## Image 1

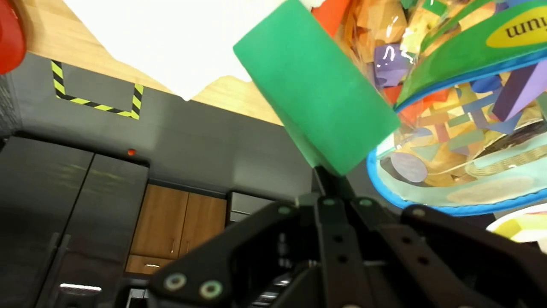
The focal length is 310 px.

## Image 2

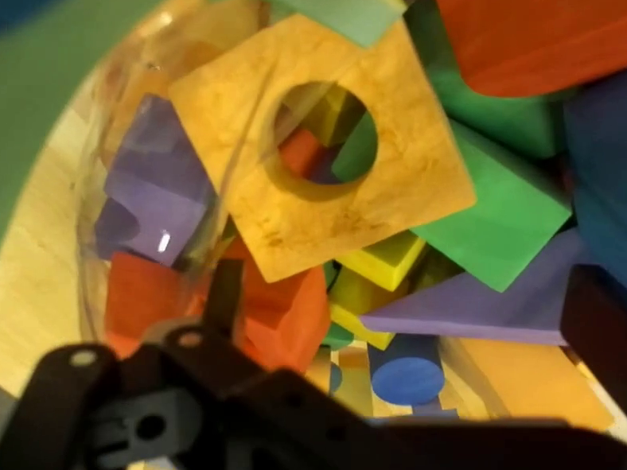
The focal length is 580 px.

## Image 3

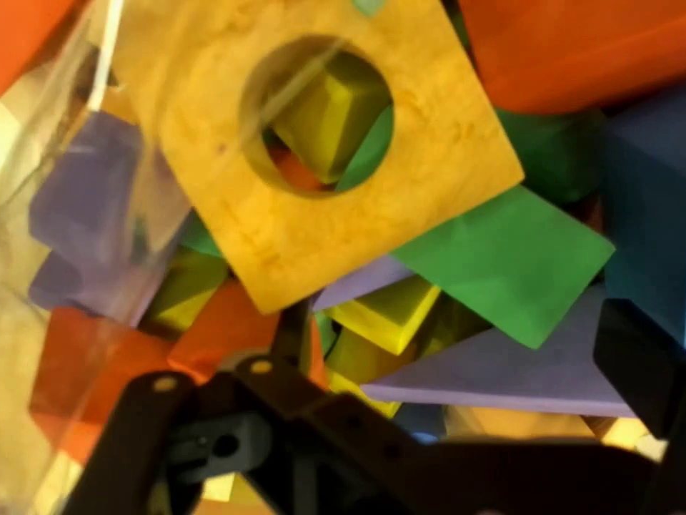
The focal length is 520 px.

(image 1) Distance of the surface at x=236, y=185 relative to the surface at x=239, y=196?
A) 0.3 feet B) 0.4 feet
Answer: B
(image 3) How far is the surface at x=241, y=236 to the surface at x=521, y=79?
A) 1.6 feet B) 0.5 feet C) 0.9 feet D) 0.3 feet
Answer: D
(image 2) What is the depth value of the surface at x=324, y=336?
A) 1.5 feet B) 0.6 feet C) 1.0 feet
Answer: C
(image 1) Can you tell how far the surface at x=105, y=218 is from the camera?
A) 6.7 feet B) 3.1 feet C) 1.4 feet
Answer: A
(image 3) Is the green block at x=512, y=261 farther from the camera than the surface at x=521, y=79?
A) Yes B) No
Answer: A
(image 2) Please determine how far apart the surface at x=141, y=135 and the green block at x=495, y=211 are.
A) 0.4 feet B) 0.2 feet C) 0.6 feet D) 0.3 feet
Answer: A
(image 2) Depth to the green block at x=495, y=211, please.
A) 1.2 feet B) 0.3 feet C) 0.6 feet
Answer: C
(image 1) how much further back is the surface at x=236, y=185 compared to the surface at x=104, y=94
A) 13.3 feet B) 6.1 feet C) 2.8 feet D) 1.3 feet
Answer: C
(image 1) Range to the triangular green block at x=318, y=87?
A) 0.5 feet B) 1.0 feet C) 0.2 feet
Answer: A
